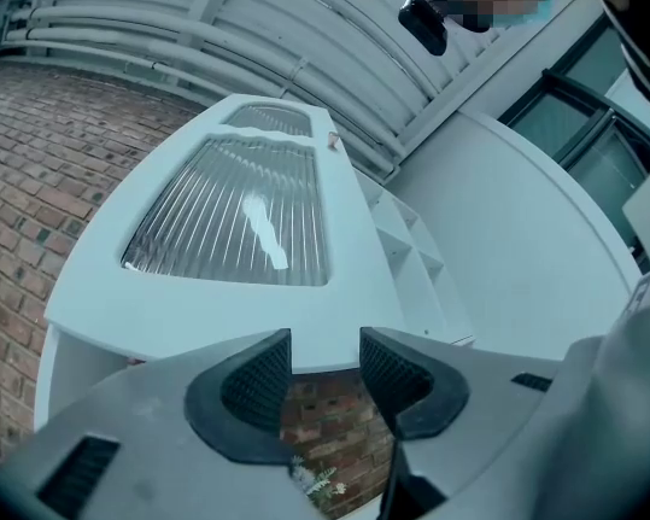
> Distance from camera: which is greater, the spot at (388, 170) or the spot at (337, 121)?
The spot at (388, 170)
> What's the depth to the spot at (380, 316)? Round it.
Around 13 centimetres
> So is the spot at (417, 82) further from the camera than 70 centimetres, would you say?
Yep
> The spot at (415, 250) farther than the spot at (317, 393) by? Round it.
Around 13 centimetres
> The spot at (380, 316) from the spot at (415, 250), distance? Round it.
Around 53 centimetres
> need distance the spot at (417, 389) to the spot at (388, 170)
Round it.
Around 154 centimetres
